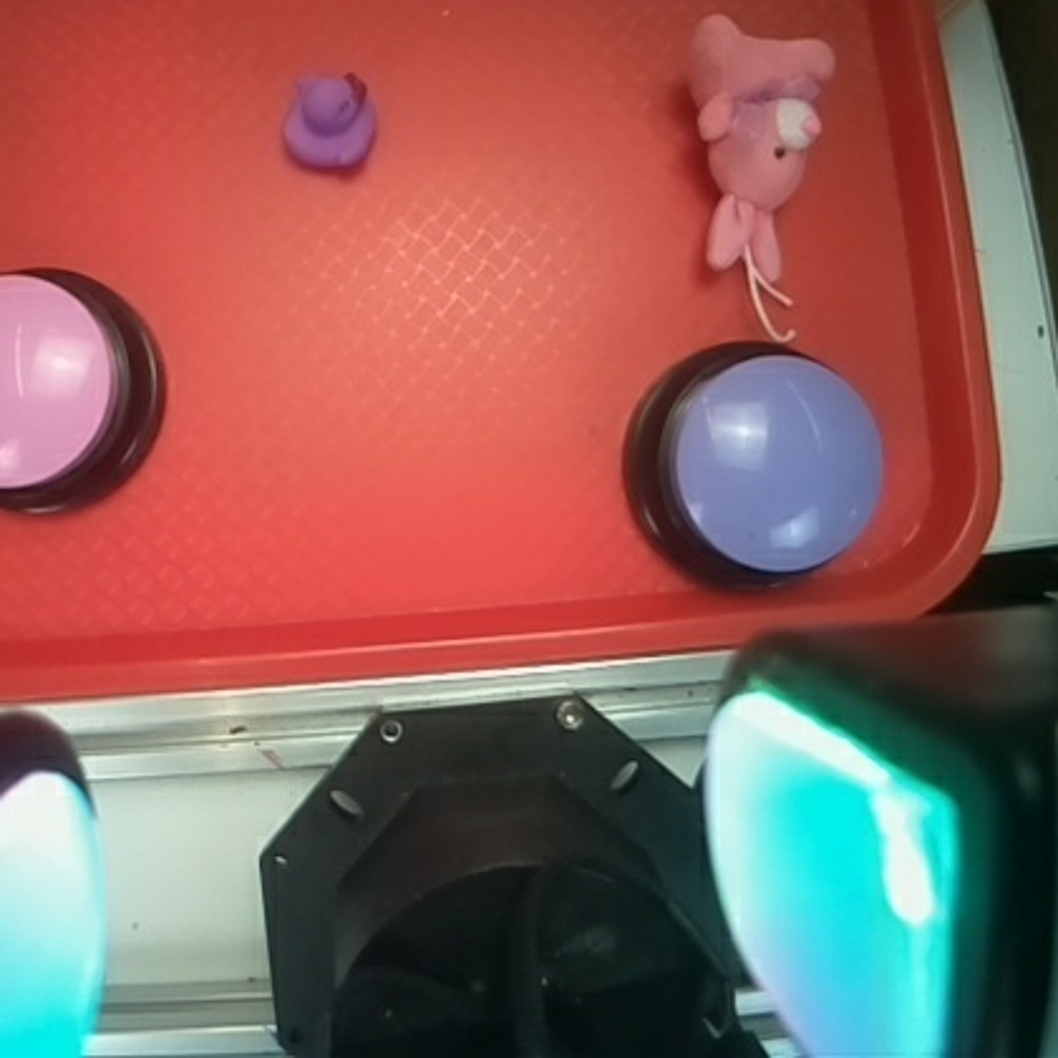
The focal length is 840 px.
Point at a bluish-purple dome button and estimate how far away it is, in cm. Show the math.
Position in the image: (777, 447)
Edge pixels: (625, 464), (882, 464)
Span in pixels = 882 − 625 = 257 px
True span ≈ 8.5 cm
Depth = focal length × true span ÷ span in pixels = 840 × 8.5 ÷ 257 = 27.8 cm
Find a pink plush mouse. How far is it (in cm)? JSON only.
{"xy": [756, 122], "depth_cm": 28.2}
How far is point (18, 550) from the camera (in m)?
0.295
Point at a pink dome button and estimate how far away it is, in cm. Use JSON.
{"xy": [16, 376], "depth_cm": 27.0}
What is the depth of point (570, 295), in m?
0.306
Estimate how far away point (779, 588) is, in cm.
29.6
